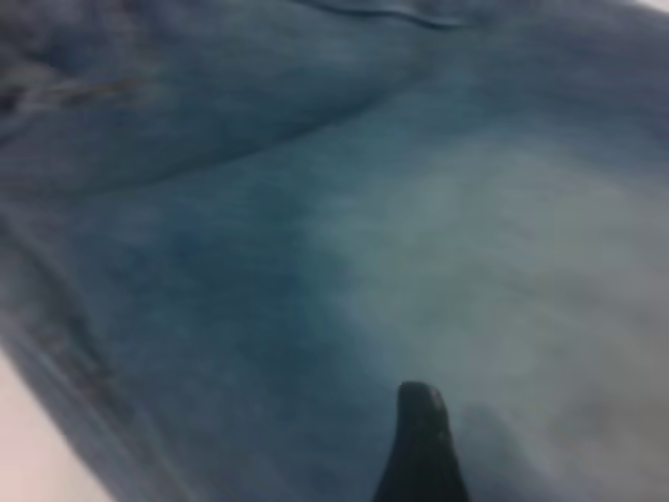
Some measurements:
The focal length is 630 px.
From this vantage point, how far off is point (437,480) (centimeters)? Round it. Looks like 9 centimeters.
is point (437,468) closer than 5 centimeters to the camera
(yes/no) No
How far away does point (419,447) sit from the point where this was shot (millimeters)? Maybe 99 millimeters.
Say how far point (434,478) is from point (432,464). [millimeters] The distance is about 4 millimeters.
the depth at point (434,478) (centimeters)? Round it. Close to 9 centimeters.
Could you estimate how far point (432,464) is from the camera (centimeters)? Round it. It's roughly 9 centimeters from the lens.
